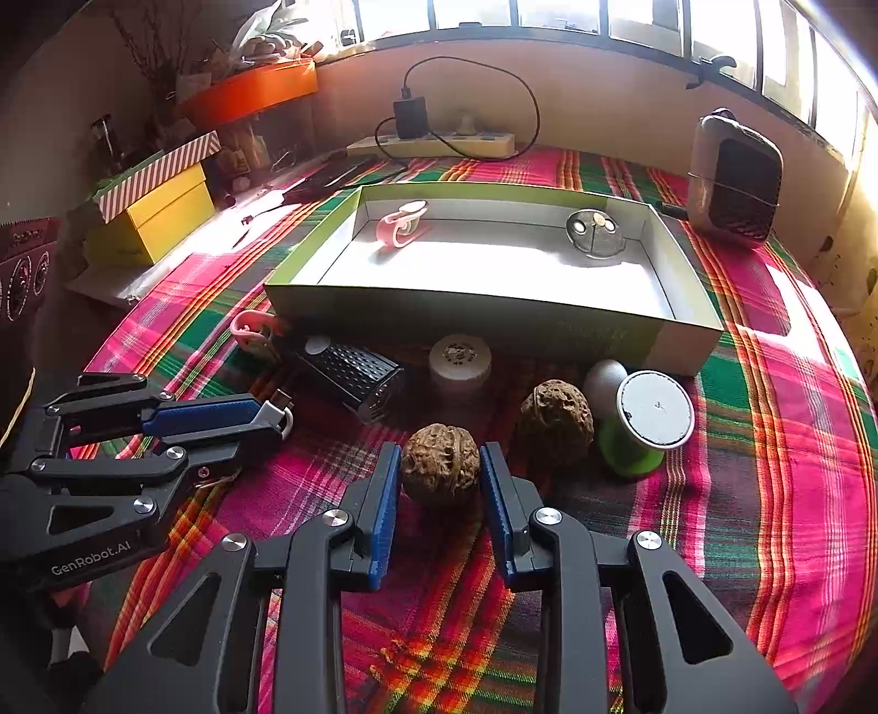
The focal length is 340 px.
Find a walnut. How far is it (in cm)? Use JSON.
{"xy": [439, 464], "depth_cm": 10.6}
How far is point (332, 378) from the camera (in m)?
0.14
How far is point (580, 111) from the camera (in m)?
0.38
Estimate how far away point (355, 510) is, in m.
0.08
